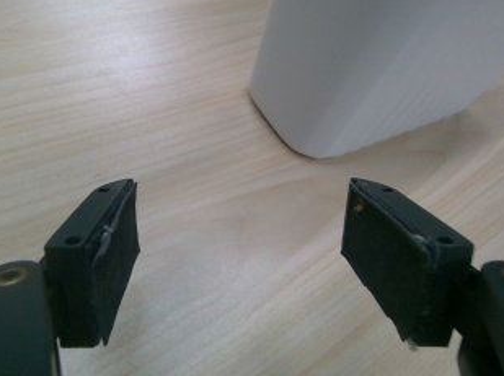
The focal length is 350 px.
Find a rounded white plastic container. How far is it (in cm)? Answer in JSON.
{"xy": [380, 56], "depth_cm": 12.8}
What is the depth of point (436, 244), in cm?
6.6
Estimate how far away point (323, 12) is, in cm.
13.2
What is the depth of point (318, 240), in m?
0.157
